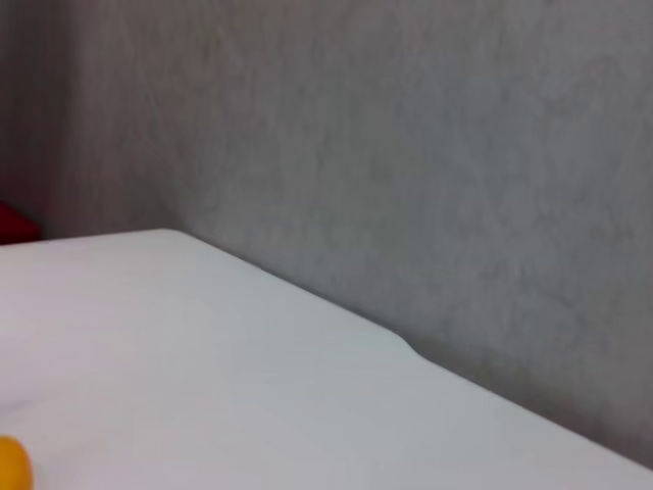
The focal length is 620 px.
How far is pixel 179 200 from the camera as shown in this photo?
0.926 meters

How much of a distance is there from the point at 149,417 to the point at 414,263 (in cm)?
31.8

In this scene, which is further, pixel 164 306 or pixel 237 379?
pixel 164 306

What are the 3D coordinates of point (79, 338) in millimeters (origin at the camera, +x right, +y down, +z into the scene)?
(-227, 82, 556)

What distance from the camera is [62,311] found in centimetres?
60.2

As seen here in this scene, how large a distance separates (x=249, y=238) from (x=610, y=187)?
0.468 m

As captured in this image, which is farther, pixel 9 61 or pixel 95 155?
pixel 9 61

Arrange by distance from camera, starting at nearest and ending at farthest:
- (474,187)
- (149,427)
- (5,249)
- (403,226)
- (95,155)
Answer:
1. (149,427)
2. (474,187)
3. (403,226)
4. (5,249)
5. (95,155)

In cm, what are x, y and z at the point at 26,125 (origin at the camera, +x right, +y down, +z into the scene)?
(-60.2, -23.8, 122.2)

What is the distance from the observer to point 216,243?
0.886 m

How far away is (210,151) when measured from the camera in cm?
86.2

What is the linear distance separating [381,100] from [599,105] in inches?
8.84

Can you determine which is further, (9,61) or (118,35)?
(9,61)

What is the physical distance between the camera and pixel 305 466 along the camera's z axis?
43.6cm

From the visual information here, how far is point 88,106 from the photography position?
1.060 metres

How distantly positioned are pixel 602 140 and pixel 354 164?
26.6 cm

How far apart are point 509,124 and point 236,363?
1.091 feet

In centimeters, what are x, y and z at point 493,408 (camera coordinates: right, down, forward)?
(14.4, 14.6, 56.0)

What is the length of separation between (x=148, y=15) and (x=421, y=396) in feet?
2.242

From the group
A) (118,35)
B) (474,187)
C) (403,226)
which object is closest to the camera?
(474,187)

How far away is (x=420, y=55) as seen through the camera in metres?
0.620

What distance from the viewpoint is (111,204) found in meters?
1.055

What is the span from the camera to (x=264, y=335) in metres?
0.631
